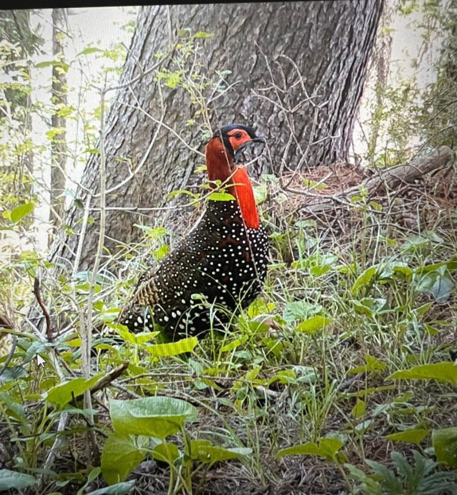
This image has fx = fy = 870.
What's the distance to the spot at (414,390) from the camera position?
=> Depth: 128.8cm.
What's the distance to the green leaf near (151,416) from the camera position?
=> Depth: 117.9cm.
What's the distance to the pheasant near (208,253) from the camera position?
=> Depth: 140.2cm.
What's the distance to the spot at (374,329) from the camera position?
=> Depth: 131.8cm.
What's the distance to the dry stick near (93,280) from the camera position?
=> Depth: 130.2cm.
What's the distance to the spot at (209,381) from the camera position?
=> Depth: 131.5cm.
